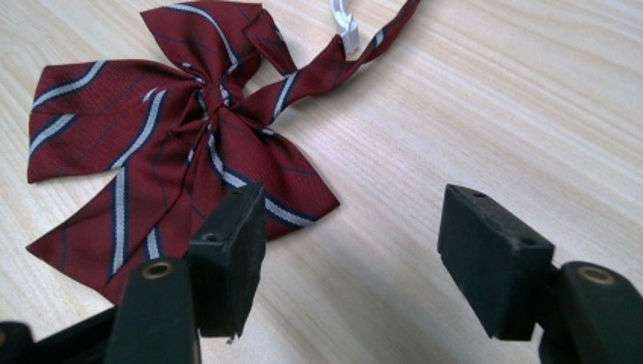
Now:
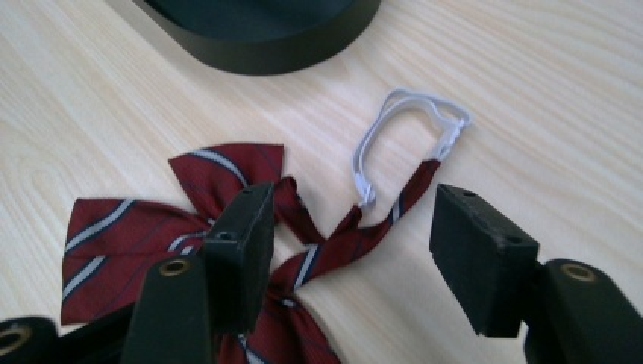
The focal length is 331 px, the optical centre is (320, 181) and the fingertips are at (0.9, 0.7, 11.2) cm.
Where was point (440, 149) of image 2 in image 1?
out of view
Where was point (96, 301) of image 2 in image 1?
[65, 153]
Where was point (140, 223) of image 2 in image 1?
[113, 82]
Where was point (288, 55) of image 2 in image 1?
out of view
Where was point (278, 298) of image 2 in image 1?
[257, 127]
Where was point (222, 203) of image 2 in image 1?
[198, 51]
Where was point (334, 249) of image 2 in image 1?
[310, 78]
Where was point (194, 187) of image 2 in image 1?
[168, 37]
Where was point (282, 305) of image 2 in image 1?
[262, 133]
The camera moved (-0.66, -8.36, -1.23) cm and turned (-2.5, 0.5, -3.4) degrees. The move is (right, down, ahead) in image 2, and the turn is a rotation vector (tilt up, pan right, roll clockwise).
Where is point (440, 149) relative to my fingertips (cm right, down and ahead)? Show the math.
Match in image 1: out of view, so can't triangulate
Depth: about 17.7 cm
Right of the camera = (x - centre x) * depth / focal length = (440 - 320) * 17.7 / 331 = 6.4 cm
Down from the camera = (y - centre y) * depth / focal length = (149 - 181) * 17.7 / 331 = -1.7 cm
From the fingertips = (right, down, depth) - fingertips = (6.4, -1.7, 17.7) - (0.9, 0.7, 11.2) = (5.5, -2.4, 6.5) cm
Would closing now pinch that exact spot? no
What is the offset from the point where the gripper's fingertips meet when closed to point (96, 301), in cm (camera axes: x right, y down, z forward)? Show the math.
Match in image 1: (65, 153)
Lens distortion: small
With the camera's turn undone = (65, 153) rotated by (2.5, -0.5, 3.4) degrees = (61, 123)
Disparity in y = 123 - 301 = -178 px
Pixels from centre = 123 - 181 = -58 px
Depth = (focal length * move down - pixels from centre * move ahead) / disparity = (331 * (-8.36) - (-58) * (-1.23)) / (-178) = (-2767.16 - 71.34) / (-178) = -2838.5 / (-178) = 15.9 cm
Right of the camera: about -10.9 cm
Down from the camera: about 5.8 cm
From the fingertips = (right, down, depth) - fingertips = (-10.9, 5.8, 15.9) - (0.9, 0.7, 11.2) = (-11.8, 5.1, 4.7) cm
Would closing now pinch that exact spot? no
